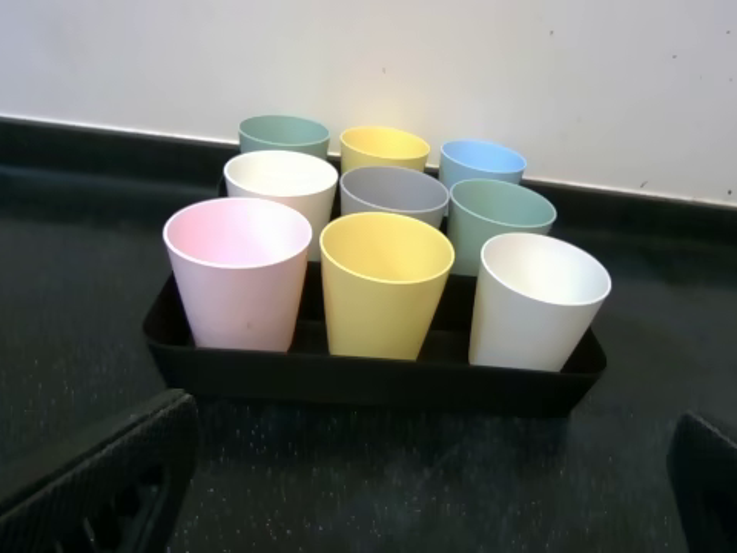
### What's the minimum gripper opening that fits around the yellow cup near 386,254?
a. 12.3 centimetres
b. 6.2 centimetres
b. 6.2 centimetres

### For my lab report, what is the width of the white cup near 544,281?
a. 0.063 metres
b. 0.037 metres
a. 0.063 metres

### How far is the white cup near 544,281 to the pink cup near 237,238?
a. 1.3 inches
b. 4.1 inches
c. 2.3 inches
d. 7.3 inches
d. 7.3 inches

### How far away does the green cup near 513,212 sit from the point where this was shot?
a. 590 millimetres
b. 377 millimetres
b. 377 millimetres

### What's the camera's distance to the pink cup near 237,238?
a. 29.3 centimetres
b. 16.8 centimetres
a. 29.3 centimetres

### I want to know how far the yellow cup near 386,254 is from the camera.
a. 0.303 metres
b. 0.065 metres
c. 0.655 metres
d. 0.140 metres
a. 0.303 metres

